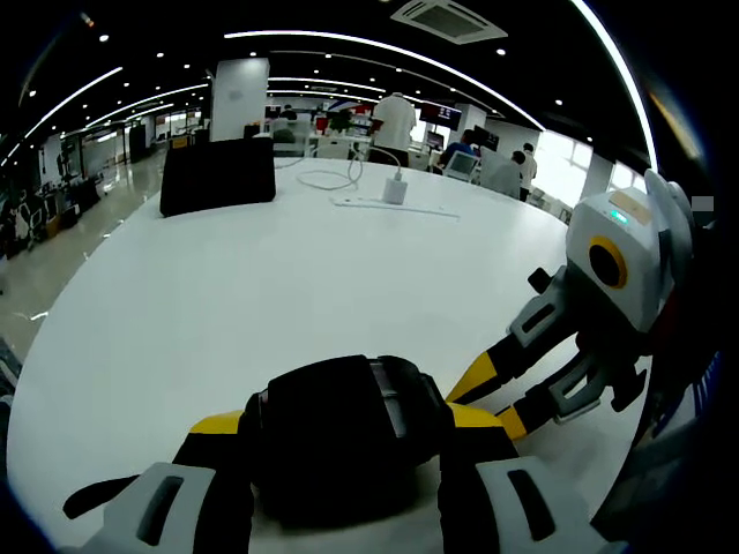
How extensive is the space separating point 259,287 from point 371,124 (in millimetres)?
3299

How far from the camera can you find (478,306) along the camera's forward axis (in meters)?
0.26

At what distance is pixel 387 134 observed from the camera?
8.534ft

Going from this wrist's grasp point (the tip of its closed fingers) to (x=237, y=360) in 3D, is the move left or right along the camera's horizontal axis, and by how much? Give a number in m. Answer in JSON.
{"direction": "left", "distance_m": 0.092}

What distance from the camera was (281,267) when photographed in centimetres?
26.2

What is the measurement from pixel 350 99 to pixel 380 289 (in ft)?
22.16

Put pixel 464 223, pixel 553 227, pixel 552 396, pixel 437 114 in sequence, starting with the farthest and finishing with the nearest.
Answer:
pixel 437 114 → pixel 553 227 → pixel 464 223 → pixel 552 396

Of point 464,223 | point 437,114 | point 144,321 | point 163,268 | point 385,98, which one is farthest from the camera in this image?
point 437,114

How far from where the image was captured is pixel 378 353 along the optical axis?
0.625ft

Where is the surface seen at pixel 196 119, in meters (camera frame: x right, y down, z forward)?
(-3.676, -4.001, 3.709)

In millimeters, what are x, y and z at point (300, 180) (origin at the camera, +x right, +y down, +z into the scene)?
(-139, -282, 564)

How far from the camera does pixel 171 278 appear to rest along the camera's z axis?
0.709ft

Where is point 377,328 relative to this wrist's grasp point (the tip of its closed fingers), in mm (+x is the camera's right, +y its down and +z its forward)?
(15, -27, 97)

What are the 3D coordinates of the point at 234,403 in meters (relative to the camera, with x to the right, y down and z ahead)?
(-0.080, 0.073, 0.137)

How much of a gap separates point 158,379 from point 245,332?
0.277 feet

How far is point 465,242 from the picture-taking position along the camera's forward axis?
15.94 inches

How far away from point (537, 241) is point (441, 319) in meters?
0.57

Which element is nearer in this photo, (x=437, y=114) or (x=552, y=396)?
(x=552, y=396)

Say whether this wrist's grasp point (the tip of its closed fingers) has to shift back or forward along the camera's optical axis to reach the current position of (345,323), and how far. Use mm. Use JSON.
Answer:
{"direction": "forward", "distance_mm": 95}

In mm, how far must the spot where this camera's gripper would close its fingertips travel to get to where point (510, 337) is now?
106

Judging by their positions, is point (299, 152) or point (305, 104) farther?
point (305, 104)

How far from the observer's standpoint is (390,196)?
1.572 feet

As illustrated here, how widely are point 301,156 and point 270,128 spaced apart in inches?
21.91

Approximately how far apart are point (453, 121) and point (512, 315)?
4188 millimetres

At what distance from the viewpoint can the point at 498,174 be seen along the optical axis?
1.31 metres

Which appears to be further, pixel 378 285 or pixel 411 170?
pixel 411 170

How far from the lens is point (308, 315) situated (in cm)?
21.1
